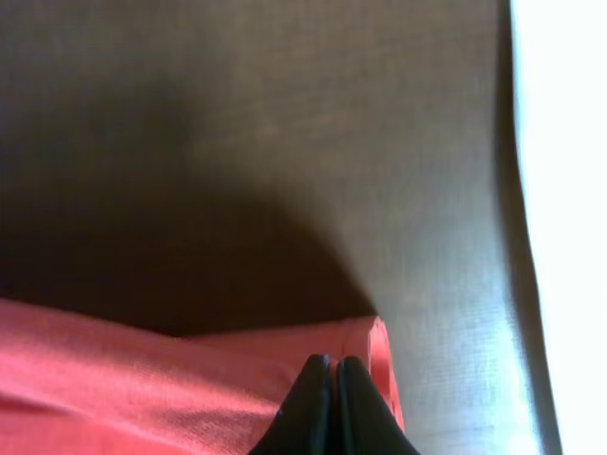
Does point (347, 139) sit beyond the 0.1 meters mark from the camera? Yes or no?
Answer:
yes
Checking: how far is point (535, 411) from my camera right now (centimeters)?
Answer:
Roughly 19.6 centimeters.
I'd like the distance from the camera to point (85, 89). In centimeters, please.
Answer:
The depth is 17.6 centimeters.
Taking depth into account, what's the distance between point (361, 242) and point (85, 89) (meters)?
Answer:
0.132 meters
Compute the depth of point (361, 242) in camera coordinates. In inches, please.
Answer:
Depth: 7.1 inches.
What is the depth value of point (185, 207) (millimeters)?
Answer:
Depth: 186 millimeters.
